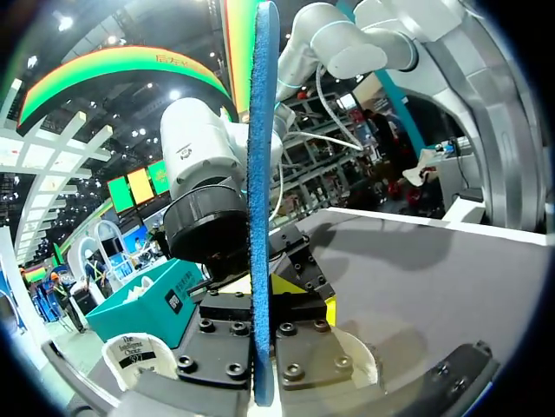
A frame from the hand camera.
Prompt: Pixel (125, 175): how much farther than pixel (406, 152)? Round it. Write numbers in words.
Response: Two hundred forty-five centimetres

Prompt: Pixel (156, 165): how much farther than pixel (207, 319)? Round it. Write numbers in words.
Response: Five hundred forty-nine centimetres

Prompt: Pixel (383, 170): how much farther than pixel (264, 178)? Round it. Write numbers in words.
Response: Two hundred eighty-three centimetres

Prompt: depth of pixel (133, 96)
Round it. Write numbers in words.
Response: Three hundred four centimetres

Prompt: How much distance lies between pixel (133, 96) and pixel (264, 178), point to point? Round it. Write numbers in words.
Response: Five hundred thirty-nine centimetres

